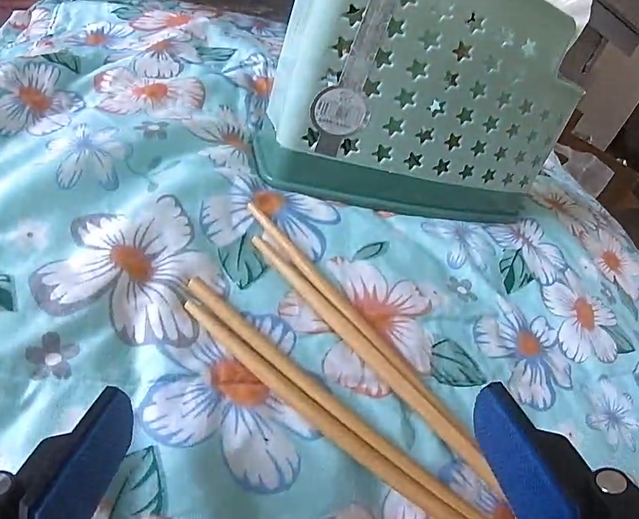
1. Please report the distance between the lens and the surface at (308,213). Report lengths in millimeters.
Depth: 222 mm.
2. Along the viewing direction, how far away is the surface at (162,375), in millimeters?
141 mm, roughly.
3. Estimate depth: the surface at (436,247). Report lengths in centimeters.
24.4 cm from the camera.
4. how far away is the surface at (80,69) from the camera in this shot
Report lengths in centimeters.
I'd estimate 24.0 cm.
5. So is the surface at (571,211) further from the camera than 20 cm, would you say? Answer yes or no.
yes
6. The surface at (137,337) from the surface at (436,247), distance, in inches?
About 6.4 in.
